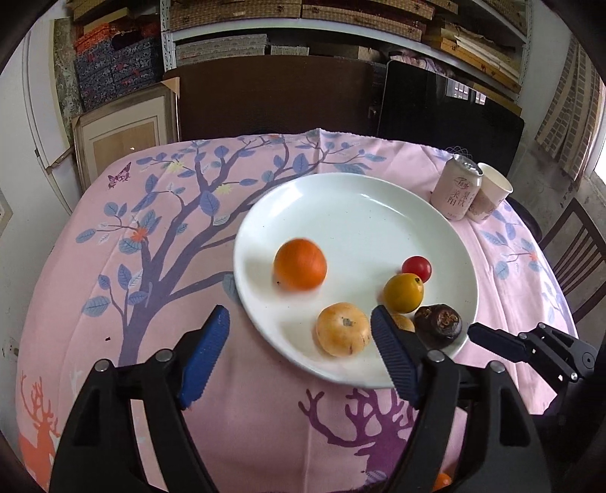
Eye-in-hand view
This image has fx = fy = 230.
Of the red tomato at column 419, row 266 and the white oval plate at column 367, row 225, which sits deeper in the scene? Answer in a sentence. That's the white oval plate.
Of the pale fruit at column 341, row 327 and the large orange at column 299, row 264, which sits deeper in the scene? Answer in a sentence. That's the large orange.
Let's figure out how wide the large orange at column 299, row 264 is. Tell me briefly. The large orange at column 299, row 264: about 1.7 inches.
